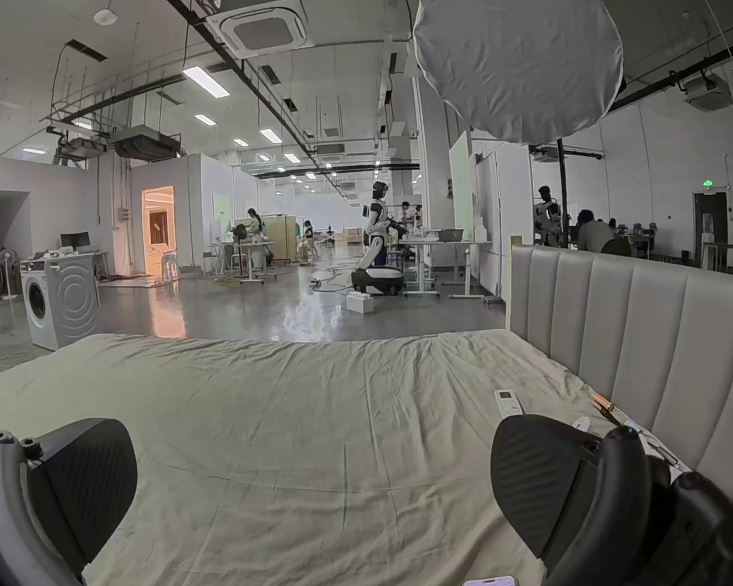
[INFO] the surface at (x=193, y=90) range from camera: 5.795 m
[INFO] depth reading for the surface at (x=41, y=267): 1.696 m
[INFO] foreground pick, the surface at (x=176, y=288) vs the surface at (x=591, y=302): the surface at (x=591, y=302)
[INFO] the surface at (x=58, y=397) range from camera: 0.599 m
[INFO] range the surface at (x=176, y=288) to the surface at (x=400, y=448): 5.836 m
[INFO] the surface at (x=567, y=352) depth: 0.843 m
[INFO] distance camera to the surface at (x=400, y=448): 0.604 m
